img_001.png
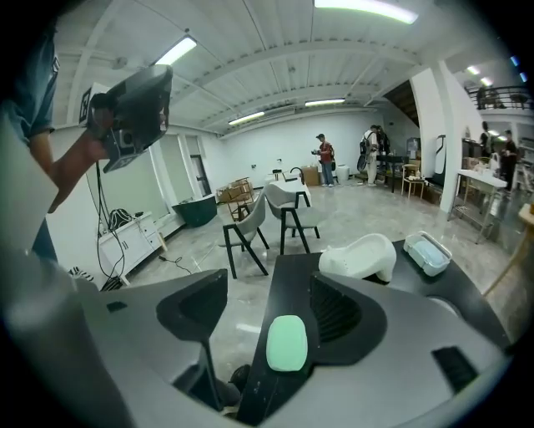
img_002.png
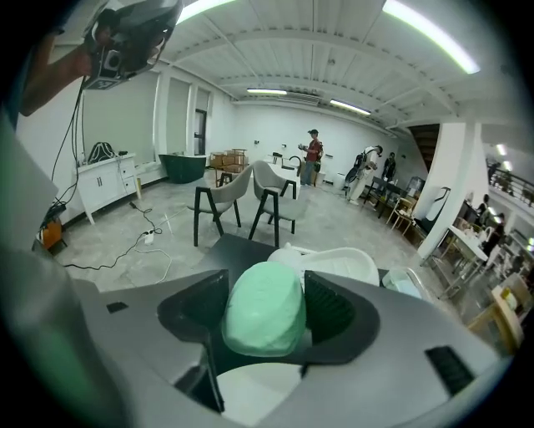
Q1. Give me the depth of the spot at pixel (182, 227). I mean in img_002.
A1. 1.31 m.

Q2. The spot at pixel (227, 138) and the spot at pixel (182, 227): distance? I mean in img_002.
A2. It comes to 4.49 m.

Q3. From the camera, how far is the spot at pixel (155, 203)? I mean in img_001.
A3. Estimated at 2.31 m.

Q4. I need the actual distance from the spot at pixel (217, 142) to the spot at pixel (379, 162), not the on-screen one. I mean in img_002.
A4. Best guess: 6.31 m.

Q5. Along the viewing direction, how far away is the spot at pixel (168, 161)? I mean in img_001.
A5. Maybe 2.67 m.

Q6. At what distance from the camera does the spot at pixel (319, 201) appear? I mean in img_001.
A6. Its depth is about 2.82 m.

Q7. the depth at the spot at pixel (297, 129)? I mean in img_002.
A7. About 4.13 m from the camera.

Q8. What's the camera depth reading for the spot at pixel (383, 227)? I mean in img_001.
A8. It's about 1.39 m away.

